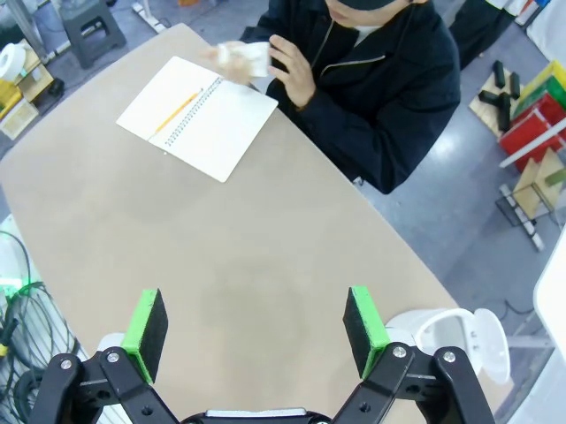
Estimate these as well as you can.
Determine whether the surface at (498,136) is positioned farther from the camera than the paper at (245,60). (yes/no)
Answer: yes
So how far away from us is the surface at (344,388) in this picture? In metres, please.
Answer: ~0.511 m
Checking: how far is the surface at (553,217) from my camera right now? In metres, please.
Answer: ~1.703 m
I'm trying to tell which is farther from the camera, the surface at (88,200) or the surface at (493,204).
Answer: the surface at (493,204)
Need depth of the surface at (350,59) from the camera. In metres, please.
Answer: ~0.549 m
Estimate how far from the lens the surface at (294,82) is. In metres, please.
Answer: ~0.550 m
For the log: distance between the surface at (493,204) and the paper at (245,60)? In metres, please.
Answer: ~1.757 m
